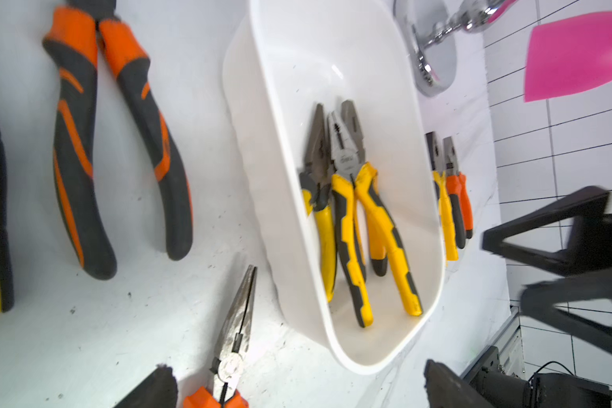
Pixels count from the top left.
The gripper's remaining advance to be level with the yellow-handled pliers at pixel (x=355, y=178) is 157 millimeters.
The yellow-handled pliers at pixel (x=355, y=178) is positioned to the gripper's right.
